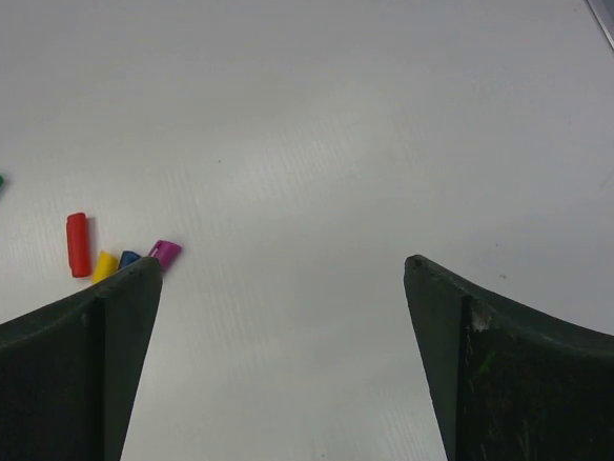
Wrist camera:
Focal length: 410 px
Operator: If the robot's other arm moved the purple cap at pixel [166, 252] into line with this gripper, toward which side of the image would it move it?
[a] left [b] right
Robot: b
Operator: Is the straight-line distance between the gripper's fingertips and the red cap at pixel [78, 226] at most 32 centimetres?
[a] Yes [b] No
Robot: a
